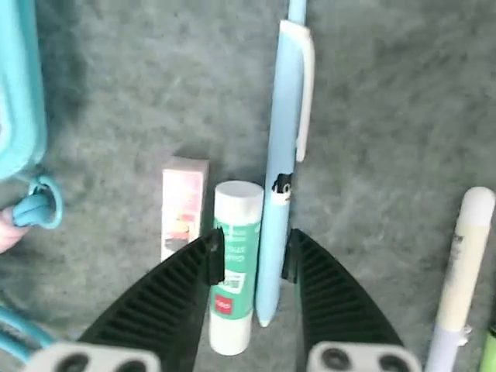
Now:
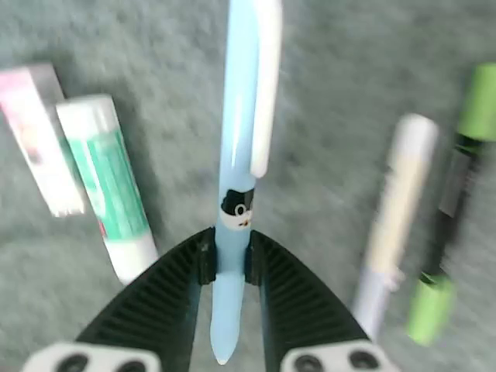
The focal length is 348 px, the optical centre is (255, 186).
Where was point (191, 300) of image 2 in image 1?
on the gripper
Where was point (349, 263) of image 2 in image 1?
[418, 321]
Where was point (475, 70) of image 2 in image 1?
out of view
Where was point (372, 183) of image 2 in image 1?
[438, 246]
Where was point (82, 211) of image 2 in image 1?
hidden
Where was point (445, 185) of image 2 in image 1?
out of view
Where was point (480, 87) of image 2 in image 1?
out of view
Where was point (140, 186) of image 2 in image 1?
hidden
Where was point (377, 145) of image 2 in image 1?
[442, 212]
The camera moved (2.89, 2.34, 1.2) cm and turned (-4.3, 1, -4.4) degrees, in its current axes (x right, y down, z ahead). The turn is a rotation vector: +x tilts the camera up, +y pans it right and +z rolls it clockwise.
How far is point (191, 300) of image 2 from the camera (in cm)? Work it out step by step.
Same point in image 1: it moves with the camera, so can't triangulate
Depth by eye ≈ 9.9 cm
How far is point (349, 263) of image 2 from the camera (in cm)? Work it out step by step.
Same point in image 1: (418, 321)
Lens distortion: small
Corrected for the turn = (418, 321) rotated by (4.3, -1, 4.4) degrees = (397, 302)
Shift in x = 397 − 349 = 48 px
Pixels from centre = 397 − 255 = 142 px
Depth = (focal length × move right − pixels from centre × move ahead) ÷ shift = (348 × 2.89 − 142 × 1.2) ÷ 48 = (1005.72 − 170.4) ÷ 48 = 835.32 ÷ 48 = 17.4 cm
